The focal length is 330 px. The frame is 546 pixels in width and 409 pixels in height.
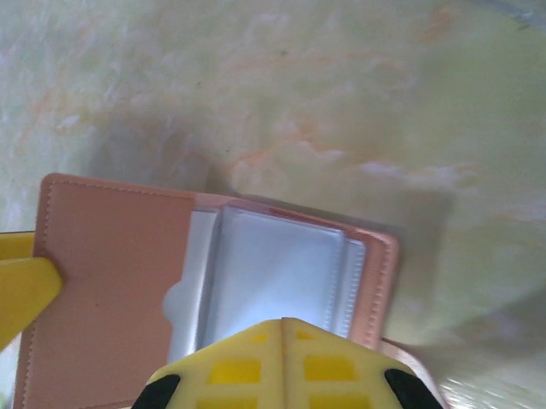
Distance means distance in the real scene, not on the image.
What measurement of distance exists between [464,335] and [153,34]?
22.4 centimetres

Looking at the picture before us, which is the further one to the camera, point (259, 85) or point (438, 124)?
point (259, 85)

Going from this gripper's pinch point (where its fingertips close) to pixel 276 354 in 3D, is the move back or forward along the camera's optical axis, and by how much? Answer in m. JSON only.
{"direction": "back", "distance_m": 0.022}

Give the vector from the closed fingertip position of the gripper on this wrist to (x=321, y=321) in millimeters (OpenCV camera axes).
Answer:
(17, 12, 43)

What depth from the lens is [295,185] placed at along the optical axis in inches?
5.93

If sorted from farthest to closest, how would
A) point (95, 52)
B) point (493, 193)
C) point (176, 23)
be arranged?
1. point (95, 52)
2. point (176, 23)
3. point (493, 193)

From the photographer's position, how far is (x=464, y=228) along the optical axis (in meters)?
0.117

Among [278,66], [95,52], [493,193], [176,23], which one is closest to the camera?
[493,193]

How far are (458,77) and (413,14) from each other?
0.032m

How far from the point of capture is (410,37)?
0.415ft

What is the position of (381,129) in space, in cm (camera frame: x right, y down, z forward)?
(4.2, -3.0, 13.2)

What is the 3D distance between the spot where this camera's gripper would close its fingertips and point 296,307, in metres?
0.049

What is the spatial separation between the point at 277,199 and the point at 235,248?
0.031 m

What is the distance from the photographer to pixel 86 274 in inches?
5.51

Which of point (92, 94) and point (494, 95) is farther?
point (92, 94)

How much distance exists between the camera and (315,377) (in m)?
0.072

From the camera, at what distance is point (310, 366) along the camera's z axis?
70 mm

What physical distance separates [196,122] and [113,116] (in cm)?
7.6

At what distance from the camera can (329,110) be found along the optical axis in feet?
0.469

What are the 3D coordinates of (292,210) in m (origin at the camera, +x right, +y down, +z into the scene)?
(0.008, 0.002, 0.151)

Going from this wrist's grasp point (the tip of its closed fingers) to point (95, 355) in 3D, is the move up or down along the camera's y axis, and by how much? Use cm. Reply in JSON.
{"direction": "down", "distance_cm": 3.1}

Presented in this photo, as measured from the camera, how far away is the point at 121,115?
0.216 m

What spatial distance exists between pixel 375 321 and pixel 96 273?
0.388 ft

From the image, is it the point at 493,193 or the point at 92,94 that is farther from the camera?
the point at 92,94

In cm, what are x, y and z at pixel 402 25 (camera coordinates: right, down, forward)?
(4.9, -7.0, 12.8)

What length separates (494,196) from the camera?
0.368 feet

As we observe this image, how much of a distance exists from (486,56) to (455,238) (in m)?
0.064
